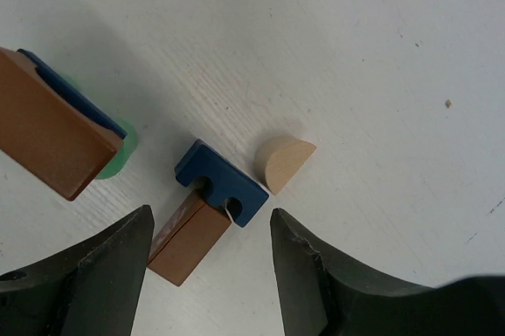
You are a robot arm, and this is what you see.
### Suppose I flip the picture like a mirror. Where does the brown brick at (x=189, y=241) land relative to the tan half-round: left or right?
Right.

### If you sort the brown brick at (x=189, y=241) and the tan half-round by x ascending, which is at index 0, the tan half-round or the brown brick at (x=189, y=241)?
The brown brick.

